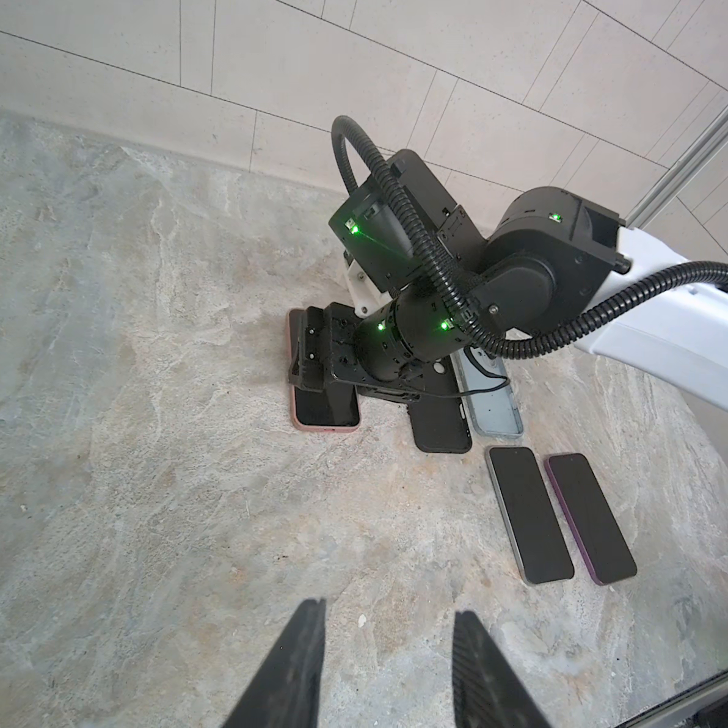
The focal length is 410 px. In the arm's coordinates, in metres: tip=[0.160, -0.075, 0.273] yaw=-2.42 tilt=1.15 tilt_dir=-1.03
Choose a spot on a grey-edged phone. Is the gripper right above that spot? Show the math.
Grey-edged phone: at (532, 512)
Where the gripper would land: (239, 693)
Offset right in the image ≈ 0.295 m
Offset up in the image ≈ 0.159 m
Image right, in the arm's axes = (cos(yaw), sin(yaw)) = (cos(-2.42), sin(-2.42)) = (-0.751, -0.661)
Image up, in the arm's axes = (-sin(yaw), cos(yaw)) = (0.661, -0.751)
Move = offset right · image right + offset up · image up = 0.295 · (-0.751, -0.661) + 0.159 · (0.661, -0.751) = (-0.116, -0.314) m
Goal = tip + move = (0.160, -0.075) + (-0.116, -0.314) = (0.044, -0.389) m
Length of the move = √((-0.116)² + (-0.314)²) = 0.335 m
Lined up (within 0.02 m)? 0.335 ≥ 0.02, so no
